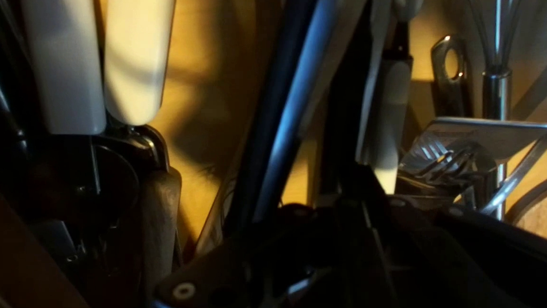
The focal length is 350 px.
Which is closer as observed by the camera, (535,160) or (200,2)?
(200,2)

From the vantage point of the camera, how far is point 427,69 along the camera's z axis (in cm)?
18.4

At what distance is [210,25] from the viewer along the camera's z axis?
17.7 centimetres

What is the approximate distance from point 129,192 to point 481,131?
0.654 ft

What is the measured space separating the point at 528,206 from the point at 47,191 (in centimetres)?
30.3

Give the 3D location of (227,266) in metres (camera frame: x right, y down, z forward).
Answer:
(-0.012, 0.030, 0.095)

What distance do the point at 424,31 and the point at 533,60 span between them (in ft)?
0.194

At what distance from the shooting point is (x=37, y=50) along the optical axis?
17.4 centimetres

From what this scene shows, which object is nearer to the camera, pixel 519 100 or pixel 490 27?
pixel 490 27

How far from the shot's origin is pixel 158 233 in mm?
228

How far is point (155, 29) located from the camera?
17.4 cm

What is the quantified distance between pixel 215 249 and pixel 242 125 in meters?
0.114

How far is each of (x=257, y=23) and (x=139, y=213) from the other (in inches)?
5.39

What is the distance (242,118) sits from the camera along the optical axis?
205 mm

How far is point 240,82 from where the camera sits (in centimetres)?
19.3

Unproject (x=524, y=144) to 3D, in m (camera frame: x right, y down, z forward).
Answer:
(0.122, -0.005, 0.165)

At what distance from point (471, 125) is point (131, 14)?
16.8 centimetres

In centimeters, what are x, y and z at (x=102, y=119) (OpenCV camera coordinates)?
(-9.4, -1.9, 19.5)

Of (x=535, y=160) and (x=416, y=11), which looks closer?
(x=416, y=11)

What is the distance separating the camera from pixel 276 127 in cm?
11.7

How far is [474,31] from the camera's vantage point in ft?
0.559
